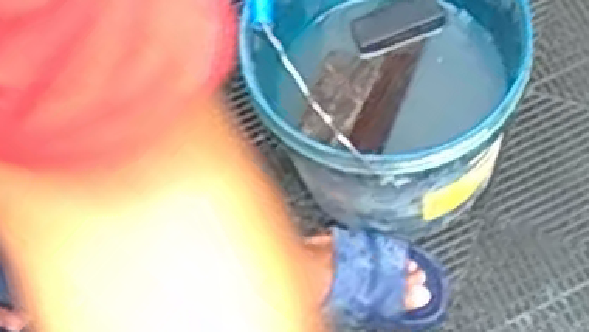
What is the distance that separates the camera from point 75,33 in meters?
0.264

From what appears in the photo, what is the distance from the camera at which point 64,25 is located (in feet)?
0.858

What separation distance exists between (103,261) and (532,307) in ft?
3.033

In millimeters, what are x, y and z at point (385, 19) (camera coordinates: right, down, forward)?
(116, -186, 1163)

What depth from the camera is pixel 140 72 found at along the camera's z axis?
28.5cm

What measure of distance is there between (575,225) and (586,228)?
1.6cm

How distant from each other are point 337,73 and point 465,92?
0.167 meters

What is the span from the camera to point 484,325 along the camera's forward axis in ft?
3.836

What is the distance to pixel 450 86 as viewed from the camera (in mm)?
1171

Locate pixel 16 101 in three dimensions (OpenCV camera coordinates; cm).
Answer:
(-7.7, -1.8, 27.3)

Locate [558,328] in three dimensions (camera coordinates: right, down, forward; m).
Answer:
(0.339, 0.209, 1.157)

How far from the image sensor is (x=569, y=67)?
4.280ft

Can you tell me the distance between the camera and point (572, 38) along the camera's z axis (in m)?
1.326

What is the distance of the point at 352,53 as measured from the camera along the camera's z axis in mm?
1165

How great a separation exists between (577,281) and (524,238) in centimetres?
8.8

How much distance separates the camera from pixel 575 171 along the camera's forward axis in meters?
1.226

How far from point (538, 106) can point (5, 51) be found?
112.2 centimetres
